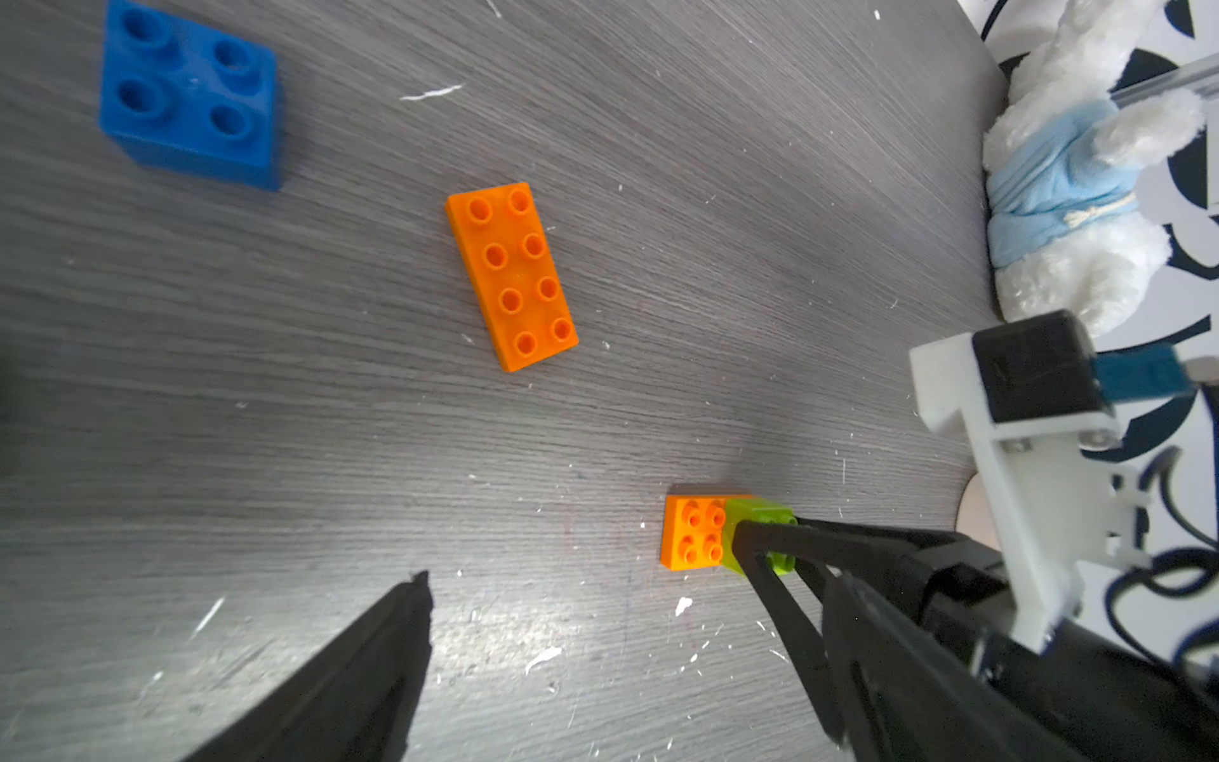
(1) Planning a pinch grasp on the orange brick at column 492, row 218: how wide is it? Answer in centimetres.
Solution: 3.2cm.
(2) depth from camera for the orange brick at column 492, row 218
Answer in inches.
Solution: 6.3in.
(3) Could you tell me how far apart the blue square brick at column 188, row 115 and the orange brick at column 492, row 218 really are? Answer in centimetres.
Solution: 8.1cm.
